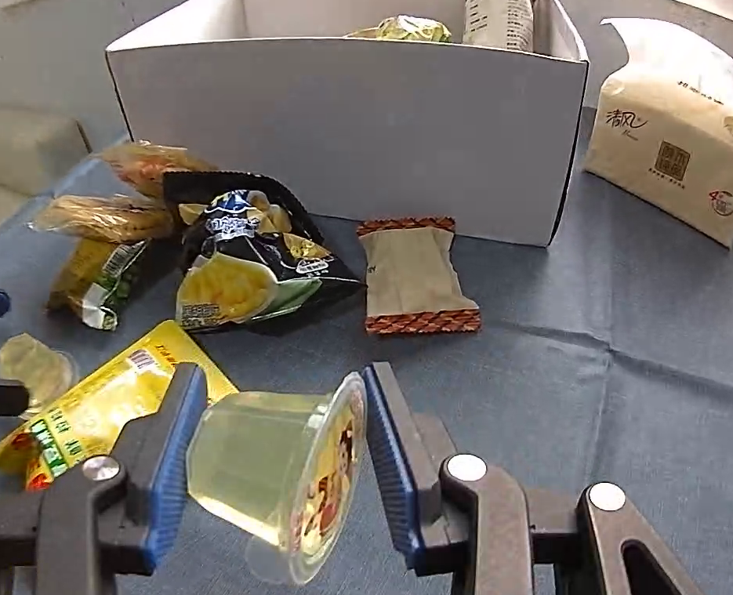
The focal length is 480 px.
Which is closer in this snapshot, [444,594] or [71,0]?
[444,594]

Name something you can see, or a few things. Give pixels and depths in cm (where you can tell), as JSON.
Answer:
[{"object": "white box", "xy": [343, 120], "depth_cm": 25.4}, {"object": "brown wafer pack", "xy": [414, 284], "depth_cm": 24.7}, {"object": "black chip bag", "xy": [249, 253], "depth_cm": 22.3}, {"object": "clear jelly cup", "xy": [273, 465]}, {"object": "tissue pack", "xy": [680, 151], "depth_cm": 26.9}]

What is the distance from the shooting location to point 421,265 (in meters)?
0.26

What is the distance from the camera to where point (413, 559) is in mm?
73

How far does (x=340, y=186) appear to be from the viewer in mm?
289

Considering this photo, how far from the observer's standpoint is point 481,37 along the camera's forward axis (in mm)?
311

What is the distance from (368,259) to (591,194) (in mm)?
179

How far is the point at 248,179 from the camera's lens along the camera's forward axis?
0.26 metres

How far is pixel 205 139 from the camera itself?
28.4 centimetres

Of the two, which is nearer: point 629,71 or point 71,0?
point 629,71

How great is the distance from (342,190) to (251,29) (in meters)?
0.25

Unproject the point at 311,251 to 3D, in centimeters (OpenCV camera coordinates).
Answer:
(-2.8, -2.3, 24.1)

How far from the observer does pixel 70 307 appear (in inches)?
10.16

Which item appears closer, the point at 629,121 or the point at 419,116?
the point at 419,116

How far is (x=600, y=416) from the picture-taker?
0.21 metres

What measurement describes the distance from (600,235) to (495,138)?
0.359 feet

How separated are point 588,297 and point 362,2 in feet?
1.03

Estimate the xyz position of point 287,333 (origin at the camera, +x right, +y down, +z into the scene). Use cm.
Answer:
(-4.1, 1.9, 24.7)
